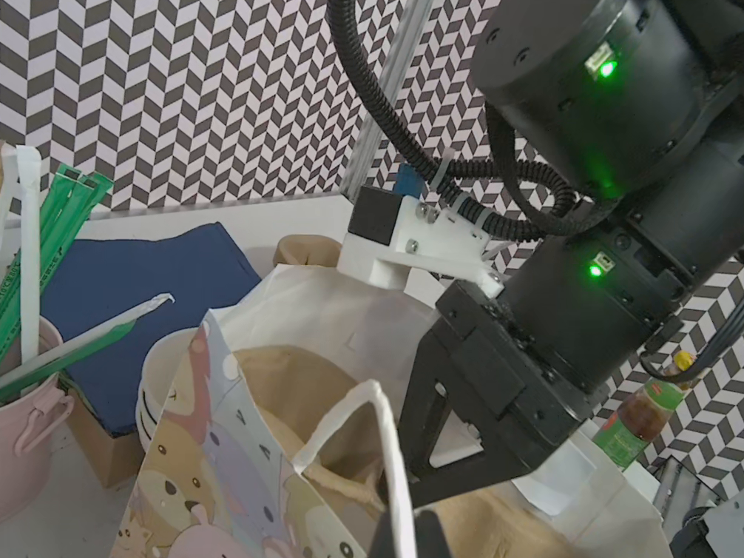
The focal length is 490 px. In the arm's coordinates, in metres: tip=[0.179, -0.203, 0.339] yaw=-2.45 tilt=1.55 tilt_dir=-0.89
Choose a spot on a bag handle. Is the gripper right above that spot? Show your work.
Bag handle: at (400, 514)
Where the gripper would land: (385, 525)
Error right in the picture ≈ -0.002 m
Error up in the picture ≈ -0.006 m, ignoring height (the point only appears above the landing spot because of the viewpoint)
Picture right, in the arm's axes = (cos(yaw), sin(yaw)) = (cos(-2.45), sin(-2.45)) = (-0.770, -0.638)
Picture up, in the arm's axes = (-sin(yaw), cos(yaw)) = (0.638, -0.770)
Move = error right * picture right + error up * picture up = -0.002 * (-0.770, -0.638) + (-0.006) * (0.638, -0.770) = (-0.002, 0.006) m
New position = tip + move = (0.179, -0.203) + (-0.002, 0.006) = (0.177, -0.197) m
Length of the move = sqrt((-0.002)^2 + 0.006^2) = 0.006 m
Lined up (within 0.02 m)? 0.006 < 0.02, so yes
